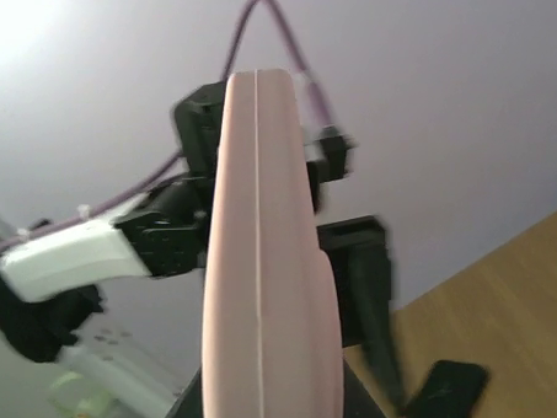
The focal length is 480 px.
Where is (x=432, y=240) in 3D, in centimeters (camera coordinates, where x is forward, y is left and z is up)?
(79.2, -25.2, -5.1)

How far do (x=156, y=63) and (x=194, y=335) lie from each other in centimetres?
47.6

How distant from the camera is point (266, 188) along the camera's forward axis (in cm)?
6.8

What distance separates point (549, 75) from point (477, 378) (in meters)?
0.45

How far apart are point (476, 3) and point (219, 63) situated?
1.224ft

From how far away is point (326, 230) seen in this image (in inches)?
10.35

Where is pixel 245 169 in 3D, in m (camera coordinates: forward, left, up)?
(0.071, 0.005, 0.006)

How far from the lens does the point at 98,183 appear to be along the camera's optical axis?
77.6 centimetres

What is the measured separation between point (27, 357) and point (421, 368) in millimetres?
474

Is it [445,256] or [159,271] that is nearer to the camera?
[159,271]

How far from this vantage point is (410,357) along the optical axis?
667 mm

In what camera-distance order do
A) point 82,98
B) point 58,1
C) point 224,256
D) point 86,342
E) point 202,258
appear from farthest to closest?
point 82,98
point 58,1
point 86,342
point 202,258
point 224,256

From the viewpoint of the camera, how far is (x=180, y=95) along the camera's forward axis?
0.72m

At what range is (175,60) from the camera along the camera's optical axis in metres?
0.70

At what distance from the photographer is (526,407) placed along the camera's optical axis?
0.49m

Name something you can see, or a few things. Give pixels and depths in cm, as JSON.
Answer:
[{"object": "case", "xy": [266, 276], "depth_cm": 5.8}]

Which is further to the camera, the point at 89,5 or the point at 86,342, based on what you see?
the point at 89,5

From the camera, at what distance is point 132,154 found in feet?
2.48
